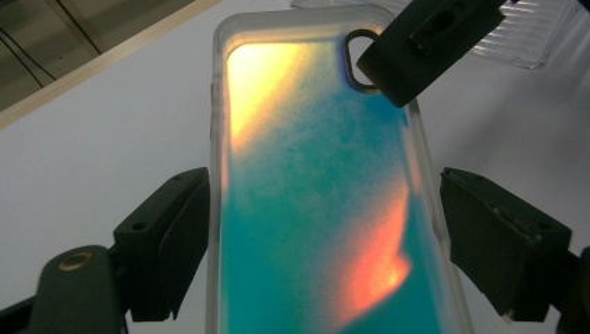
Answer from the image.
Which object has the greater depth, the case located at (316,183) or the spot at (114,54)?
Answer: The spot at (114,54).
depth of the spot at (234,32)
Answer: 4.1 inches.
From this vantage point, how far off is the spot at (52,106)?
Answer: 12.2 inches.
So how far is the case located at (316,183) from the spot at (255,290)?
Answer: 1.3 inches.
Quick one: depth of the spot at (529,252)?
Answer: 2.4 inches.
